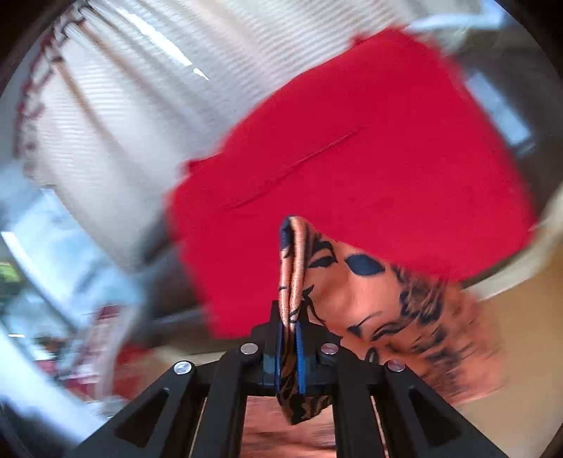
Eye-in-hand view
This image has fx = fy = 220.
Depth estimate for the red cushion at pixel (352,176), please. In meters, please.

0.409 meters.

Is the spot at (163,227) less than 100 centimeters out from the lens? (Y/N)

Y.

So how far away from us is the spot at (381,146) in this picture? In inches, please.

14.6 inches.

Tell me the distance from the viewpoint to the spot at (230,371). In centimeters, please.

6.6 centimeters.

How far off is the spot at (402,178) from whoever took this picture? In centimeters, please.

35.7 centimeters.

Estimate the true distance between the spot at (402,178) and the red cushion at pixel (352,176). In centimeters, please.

10.3 centimeters.

